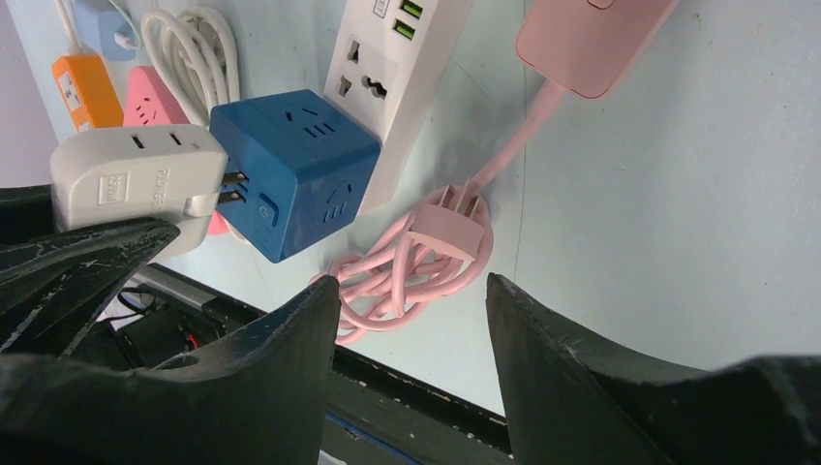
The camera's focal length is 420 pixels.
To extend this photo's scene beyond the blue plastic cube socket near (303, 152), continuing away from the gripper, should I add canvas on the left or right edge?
Left
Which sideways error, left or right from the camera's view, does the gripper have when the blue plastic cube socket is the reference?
Right
